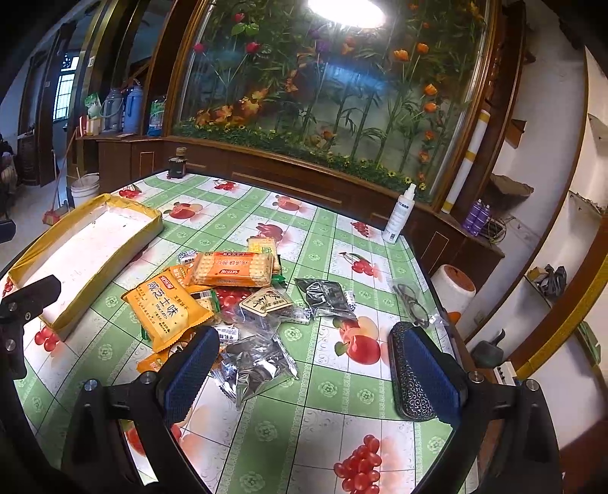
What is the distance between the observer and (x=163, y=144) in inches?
45.93

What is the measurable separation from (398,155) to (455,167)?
0.36 metres

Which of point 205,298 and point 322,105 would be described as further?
point 322,105

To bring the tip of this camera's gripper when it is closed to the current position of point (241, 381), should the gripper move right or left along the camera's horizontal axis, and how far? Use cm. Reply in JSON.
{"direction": "left", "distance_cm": 6.8}

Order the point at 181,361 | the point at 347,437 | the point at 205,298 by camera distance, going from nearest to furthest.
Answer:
the point at 181,361, the point at 347,437, the point at 205,298

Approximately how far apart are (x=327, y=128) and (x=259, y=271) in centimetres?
117.4

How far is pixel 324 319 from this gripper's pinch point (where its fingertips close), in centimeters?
20.8

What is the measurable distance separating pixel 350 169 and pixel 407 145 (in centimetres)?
38.9

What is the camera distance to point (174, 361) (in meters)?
0.07

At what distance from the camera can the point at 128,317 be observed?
224 millimetres

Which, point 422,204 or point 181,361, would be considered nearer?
point 181,361

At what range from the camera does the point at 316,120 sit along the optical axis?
1154mm

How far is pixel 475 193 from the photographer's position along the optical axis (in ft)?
3.82

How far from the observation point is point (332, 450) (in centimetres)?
17.9

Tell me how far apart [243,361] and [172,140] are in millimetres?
1501

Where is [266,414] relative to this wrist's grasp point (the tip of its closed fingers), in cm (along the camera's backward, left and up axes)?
(-6.9, 4.5, -11.7)

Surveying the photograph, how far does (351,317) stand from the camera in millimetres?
323

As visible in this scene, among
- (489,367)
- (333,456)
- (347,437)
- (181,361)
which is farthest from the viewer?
(489,367)

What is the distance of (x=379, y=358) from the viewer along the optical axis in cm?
29.6

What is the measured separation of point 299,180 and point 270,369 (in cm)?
119.3

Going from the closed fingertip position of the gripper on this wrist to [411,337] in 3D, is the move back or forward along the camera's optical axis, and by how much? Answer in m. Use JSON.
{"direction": "back", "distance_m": 0.029}

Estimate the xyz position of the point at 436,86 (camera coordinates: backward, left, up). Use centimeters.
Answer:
(-92.8, -73.5, 102.1)

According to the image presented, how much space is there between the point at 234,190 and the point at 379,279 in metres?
0.45

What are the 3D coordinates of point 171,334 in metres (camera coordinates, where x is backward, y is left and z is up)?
(-0.202, 0.143, -0.075)

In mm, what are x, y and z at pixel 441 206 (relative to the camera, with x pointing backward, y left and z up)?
(-1259, -810, 340)

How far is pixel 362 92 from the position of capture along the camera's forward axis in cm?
103.5

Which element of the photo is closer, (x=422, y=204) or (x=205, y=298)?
(x=205, y=298)
